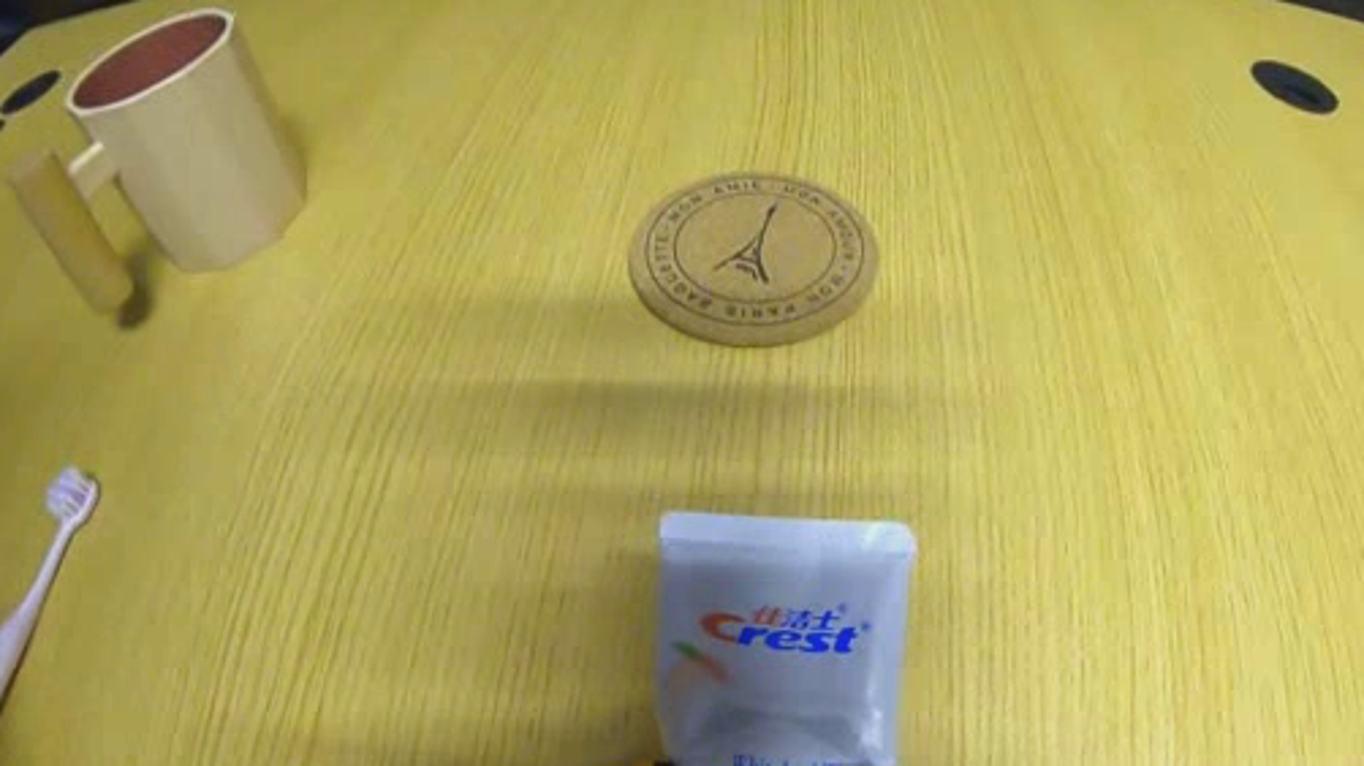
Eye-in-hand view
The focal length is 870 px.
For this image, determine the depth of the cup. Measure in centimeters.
The depth of the cup is 25.7 cm.
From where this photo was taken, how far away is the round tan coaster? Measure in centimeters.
The camera is separated from the round tan coaster by 33.8 cm.
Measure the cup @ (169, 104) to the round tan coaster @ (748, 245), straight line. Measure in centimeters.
The distance from the cup @ (169, 104) to the round tan coaster @ (748, 245) is 24.1 cm.
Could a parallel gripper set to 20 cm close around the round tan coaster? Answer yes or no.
yes
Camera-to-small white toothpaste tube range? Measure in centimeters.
From where the picture was taken, the small white toothpaste tube is about 14.0 cm away.
